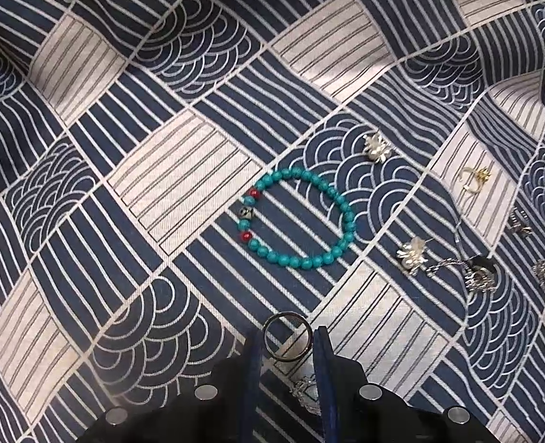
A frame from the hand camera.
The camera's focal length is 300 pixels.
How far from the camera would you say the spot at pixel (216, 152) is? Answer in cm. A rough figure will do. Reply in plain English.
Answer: Roughly 17 cm.
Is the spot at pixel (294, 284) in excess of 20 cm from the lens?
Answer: Nope
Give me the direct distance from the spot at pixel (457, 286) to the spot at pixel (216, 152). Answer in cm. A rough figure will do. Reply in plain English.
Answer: Approximately 17 cm.
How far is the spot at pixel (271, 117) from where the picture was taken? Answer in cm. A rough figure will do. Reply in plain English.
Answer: About 18 cm.
